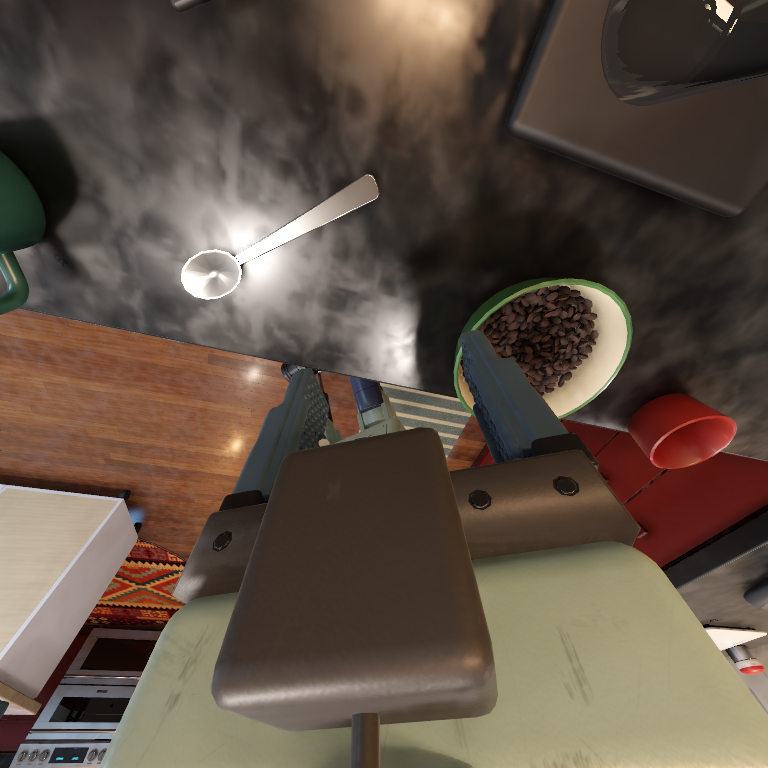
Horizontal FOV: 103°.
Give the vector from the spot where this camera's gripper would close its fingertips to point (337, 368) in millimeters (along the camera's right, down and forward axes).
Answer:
(-53, -11, 165)

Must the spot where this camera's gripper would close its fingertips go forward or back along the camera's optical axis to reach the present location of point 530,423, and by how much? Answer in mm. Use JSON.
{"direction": "back", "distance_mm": 68}

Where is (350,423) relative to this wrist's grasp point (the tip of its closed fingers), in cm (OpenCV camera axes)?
(-18.2, 21.7, 145.0)

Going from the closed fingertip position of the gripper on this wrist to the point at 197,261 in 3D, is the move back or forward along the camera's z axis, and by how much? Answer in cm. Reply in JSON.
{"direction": "forward", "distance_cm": 9.2}

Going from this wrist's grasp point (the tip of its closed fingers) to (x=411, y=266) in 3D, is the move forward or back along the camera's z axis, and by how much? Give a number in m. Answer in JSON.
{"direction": "forward", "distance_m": 0.106}

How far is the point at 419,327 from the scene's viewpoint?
298 millimetres

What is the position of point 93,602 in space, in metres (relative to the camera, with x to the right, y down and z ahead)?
(-1.653, 1.244, 1.711)

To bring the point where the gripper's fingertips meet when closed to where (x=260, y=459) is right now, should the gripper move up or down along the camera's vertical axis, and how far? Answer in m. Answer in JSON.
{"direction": "down", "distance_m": 0.032}

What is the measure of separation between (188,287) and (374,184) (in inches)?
7.06

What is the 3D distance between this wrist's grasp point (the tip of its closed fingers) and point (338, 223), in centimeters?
15.5

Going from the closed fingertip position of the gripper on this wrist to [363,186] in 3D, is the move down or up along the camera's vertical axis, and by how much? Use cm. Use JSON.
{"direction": "up", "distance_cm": 14.1}

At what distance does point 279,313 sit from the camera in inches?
11.24

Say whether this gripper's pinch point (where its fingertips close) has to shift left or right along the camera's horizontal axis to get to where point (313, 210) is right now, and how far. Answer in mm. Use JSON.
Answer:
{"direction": "left", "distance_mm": 57}

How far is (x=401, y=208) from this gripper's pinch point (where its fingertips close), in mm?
156

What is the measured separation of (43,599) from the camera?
4.500 feet

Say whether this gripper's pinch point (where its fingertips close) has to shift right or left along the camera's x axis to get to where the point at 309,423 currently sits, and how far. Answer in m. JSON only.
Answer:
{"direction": "left", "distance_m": 0.037}

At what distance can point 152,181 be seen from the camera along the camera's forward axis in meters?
0.224

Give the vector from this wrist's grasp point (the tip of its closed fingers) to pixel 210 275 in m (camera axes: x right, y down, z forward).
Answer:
(-0.154, -0.089, 0.104)
